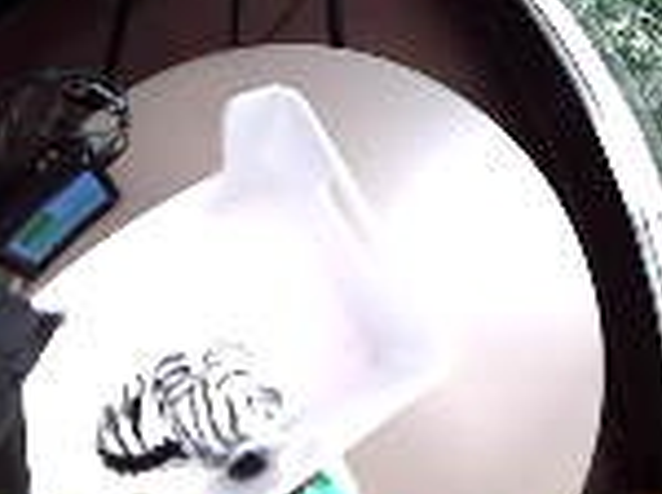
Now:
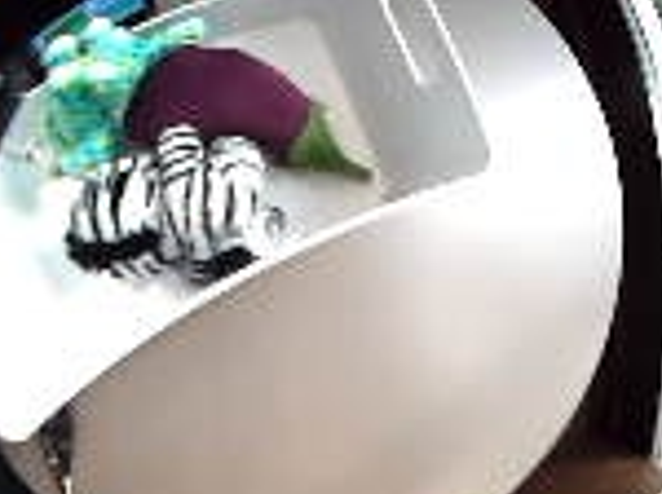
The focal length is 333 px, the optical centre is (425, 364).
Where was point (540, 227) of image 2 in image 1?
[514, 339]
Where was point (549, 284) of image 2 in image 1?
[532, 388]
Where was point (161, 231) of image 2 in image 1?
[179, 440]
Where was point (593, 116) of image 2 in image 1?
[549, 210]
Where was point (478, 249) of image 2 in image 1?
[459, 379]
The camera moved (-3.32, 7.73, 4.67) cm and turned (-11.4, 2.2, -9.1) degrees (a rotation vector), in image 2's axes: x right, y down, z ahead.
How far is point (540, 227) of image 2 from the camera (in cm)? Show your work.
In image 1: (514, 339)
Lens distortion: too large to triangulate
Estimated depth ≈ 42.2 cm
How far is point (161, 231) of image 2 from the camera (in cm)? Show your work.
In image 1: (179, 440)
Lens distortion: too large to triangulate
Estimated depth ≈ 18.4 cm
